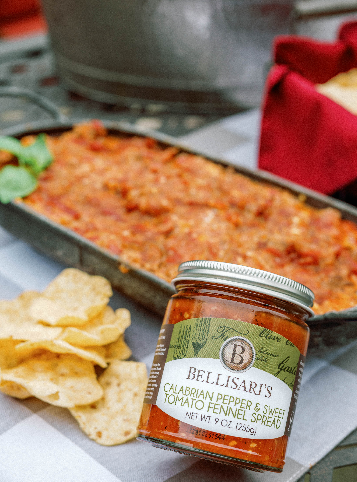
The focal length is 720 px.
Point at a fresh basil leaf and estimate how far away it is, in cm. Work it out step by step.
Pixel: (36, 155)
Opposite edges: (32, 169), (43, 134)
Size in pixels = √((43 - 32)² + (169 - 134)²) = 37 px
Actual size ≈ 2.9 cm
Distance = focal length × actual size / size in pixels = 720 × 2.9 / 37 = 56.4 cm
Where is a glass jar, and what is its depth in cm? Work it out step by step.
Pixel: (227, 366)
Opposite edges: (209, 459), (248, 268)
Size in pixels = √((248 - 209)² + (459 - 268)²) = 195 px
Actual size ≈ 9.5 cm
Distance = focal length × actual size / size in pixels = 720 × 9.5 / 195 = 35.1 cm
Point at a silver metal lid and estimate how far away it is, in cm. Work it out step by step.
Pixel: (247, 280)
Opposite edges: (179, 266), (313, 296)
Size in pixels = √((313 - 179)² + (296 - 266)²) = 137 px
Actual size ≈ 6.9 cm
Distance = focal length × actual size / size in pixels = 720 × 6.9 / 137 = 36.3 cm
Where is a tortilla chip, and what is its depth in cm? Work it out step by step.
Pixel: (58, 348)
Opposite edges: (17, 344), (103, 359)
Size in pixels = √((103 - 17)² + (359 - 344)²) = 87 px
Actual size ≈ 4.9 cm
Distance = focal length × actual size / size in pixels = 720 × 4.9 / 87 = 40.6 cm
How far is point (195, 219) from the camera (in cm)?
51.6
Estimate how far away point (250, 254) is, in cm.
48.1
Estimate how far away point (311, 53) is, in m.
0.671
